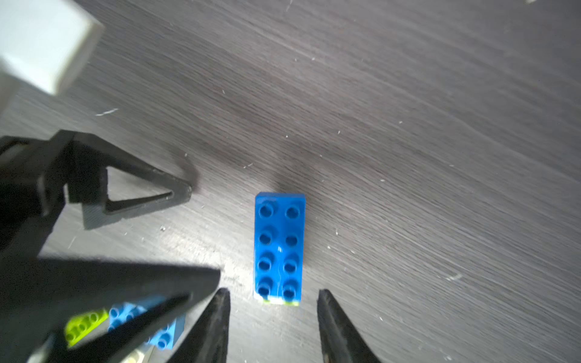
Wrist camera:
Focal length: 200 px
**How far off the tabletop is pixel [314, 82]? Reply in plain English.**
It's 0.0cm up.

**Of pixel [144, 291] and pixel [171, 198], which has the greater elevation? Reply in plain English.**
Pixel [144, 291] is higher.

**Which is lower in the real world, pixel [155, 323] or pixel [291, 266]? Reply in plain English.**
Pixel [291, 266] is lower.

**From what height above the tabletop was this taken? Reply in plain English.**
The camera is at 18.0cm.

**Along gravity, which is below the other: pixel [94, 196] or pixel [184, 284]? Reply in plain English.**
It's pixel [94, 196].

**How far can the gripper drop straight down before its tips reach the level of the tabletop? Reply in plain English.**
The drop is 9.0cm.

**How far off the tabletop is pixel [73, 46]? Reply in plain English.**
Its height is 11.4cm.

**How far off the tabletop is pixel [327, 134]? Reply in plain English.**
Its height is 0.0cm.

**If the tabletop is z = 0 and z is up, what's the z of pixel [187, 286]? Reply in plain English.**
It's 9.6cm up.

